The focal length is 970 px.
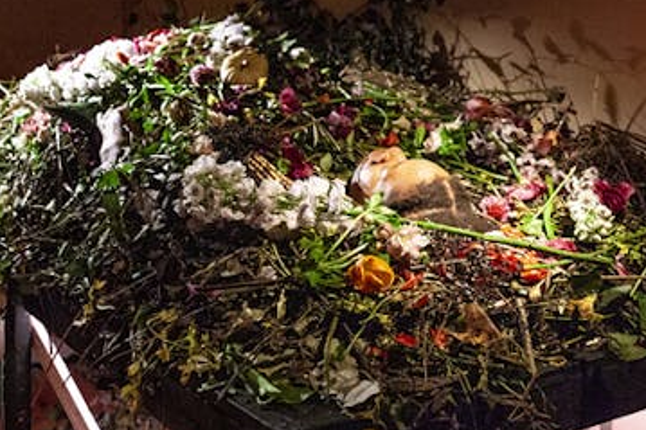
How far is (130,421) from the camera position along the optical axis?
1.69 meters

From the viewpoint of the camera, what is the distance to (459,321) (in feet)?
5.23

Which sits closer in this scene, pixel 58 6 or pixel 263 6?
pixel 263 6

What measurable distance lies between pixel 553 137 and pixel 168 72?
3.20 ft

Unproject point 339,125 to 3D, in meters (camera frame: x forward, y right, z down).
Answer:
(2.28, 0.04, -0.21)

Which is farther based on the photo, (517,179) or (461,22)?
(461,22)

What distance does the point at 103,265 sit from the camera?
1.87m

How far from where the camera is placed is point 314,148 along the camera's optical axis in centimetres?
225

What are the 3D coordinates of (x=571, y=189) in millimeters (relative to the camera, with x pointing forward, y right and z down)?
(2066, 536, -54)

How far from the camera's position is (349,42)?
125 inches

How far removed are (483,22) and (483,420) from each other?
152 centimetres

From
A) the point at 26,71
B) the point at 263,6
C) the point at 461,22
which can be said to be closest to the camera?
the point at 461,22

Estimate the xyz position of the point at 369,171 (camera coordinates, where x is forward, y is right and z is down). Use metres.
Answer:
(2.01, 0.10, -0.09)

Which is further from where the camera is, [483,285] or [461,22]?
[461,22]

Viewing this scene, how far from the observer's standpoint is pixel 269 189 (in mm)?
1794

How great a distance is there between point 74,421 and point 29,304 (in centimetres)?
30

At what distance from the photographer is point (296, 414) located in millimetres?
1410

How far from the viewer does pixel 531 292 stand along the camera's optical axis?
170 cm

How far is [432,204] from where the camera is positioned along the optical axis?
1.91 m

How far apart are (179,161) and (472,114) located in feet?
2.58

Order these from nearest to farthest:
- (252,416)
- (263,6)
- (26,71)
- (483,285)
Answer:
(252,416) → (483,285) → (263,6) → (26,71)

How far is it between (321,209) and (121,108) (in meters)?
0.65

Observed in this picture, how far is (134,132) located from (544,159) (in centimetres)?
93
